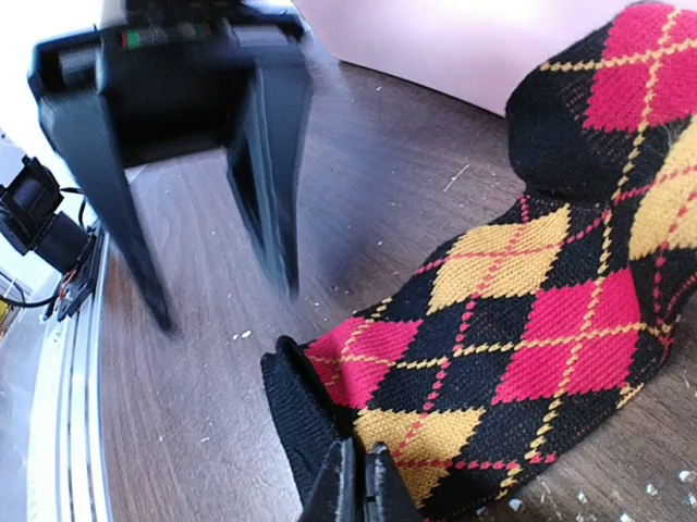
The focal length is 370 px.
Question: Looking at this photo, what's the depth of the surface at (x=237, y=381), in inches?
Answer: That's 5.8in.

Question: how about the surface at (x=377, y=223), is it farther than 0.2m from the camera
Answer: Nope.

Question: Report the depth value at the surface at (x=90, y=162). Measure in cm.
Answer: 8.2cm or so.

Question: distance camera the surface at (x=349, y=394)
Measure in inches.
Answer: Estimated at 4.3in.

